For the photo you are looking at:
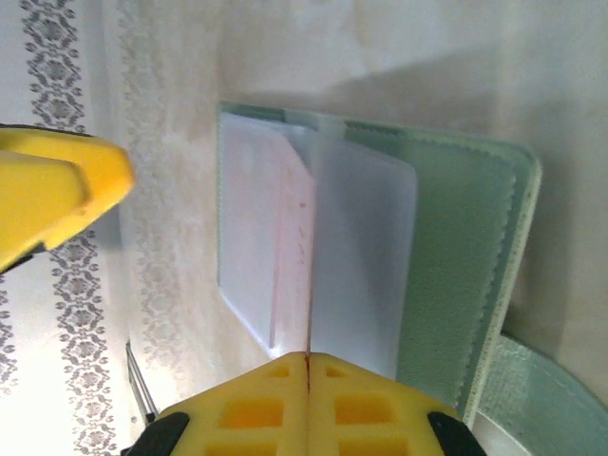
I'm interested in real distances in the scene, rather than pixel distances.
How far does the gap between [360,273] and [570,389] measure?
0.177 feet

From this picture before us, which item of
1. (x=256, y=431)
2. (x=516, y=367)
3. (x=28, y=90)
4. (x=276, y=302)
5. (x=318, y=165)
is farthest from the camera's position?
(x=28, y=90)

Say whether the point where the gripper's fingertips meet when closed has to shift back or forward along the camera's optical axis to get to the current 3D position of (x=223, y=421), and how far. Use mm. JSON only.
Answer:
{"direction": "back", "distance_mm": 28}

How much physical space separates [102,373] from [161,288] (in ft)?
1.406

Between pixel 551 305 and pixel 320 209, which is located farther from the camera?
pixel 320 209

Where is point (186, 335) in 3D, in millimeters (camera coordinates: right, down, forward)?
(-100, 89, 318)

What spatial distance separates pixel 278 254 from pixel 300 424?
0.270 feet

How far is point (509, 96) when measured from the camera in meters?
0.077

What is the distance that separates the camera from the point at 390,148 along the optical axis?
9.6cm

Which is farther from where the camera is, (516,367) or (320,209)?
(320,209)

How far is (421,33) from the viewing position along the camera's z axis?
0.094 m

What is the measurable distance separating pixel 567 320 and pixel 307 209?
7.5cm

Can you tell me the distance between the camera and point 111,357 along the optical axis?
687 mm

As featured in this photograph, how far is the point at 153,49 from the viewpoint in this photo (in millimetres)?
322

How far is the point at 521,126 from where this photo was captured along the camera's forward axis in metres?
0.076

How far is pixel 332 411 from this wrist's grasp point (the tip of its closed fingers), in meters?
0.028

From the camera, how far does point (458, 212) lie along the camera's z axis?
8.0 centimetres

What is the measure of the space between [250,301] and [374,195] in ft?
0.287

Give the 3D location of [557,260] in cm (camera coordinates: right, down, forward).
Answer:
(5.0, 0.6, 7.3)

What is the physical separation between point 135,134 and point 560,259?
44.5cm

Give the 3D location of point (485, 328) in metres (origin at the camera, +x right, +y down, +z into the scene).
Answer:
(0.038, 0.020, 0.078)

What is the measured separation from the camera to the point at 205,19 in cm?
21.4

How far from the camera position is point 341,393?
0.071 meters

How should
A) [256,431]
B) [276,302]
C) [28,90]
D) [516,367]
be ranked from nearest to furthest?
[256,431], [516,367], [276,302], [28,90]

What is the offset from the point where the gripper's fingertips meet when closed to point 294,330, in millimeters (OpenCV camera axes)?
(-4, 0, 40)

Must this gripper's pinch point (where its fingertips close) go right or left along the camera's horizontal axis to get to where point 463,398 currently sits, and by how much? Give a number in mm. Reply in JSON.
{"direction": "right", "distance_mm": 36}

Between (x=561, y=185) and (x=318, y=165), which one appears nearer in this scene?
(x=561, y=185)
